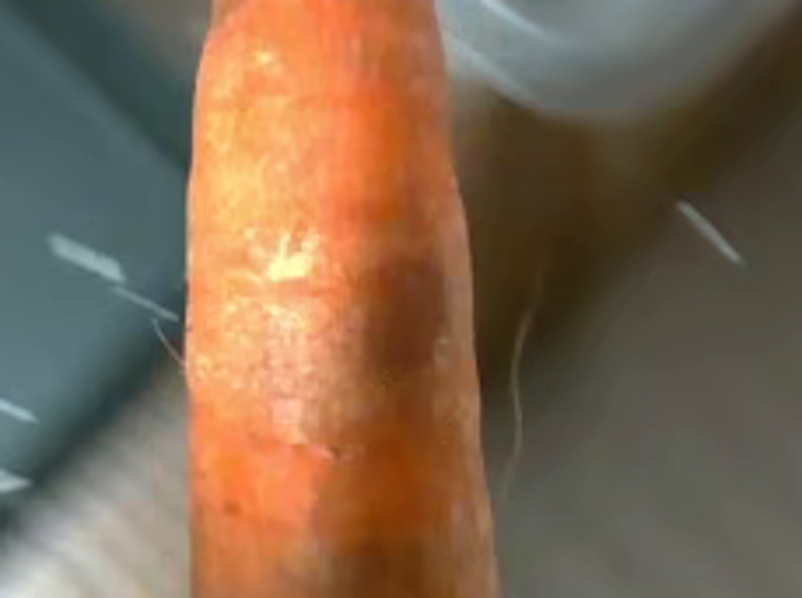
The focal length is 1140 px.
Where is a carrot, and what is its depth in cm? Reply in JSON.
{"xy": [344, 564], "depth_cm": 7.7}
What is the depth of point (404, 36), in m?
0.086
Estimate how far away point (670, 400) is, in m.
0.238
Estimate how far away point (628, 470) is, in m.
0.238
